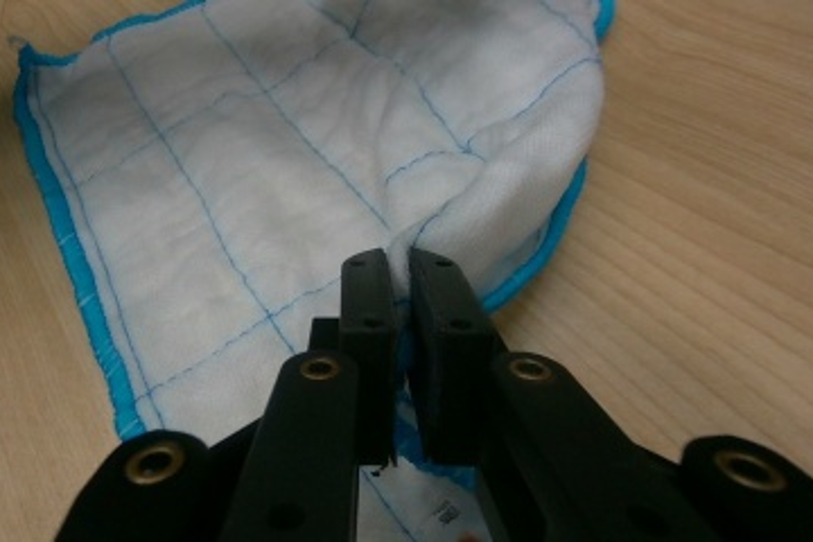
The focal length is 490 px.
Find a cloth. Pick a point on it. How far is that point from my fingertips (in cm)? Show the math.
Where the fingertips would meet: pixel (385, 299), depth ≈ 11.2 cm
Cloth: pixel (265, 136), depth ≈ 17.7 cm
Ahead = object depth - fingertip depth = 17.7 - 11.2 = 6.5 cm
Right of the fingertips ≈ -3.8 cm
Down from the fingertips ≈ -5.5 cm
Distance = √(ahead² + right² + down²) = √(6.5² + (-3.8)² + (-5.5)²) = 9.3 cm
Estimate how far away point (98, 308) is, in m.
0.151
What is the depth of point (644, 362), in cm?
12.1
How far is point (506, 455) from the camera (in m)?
0.068
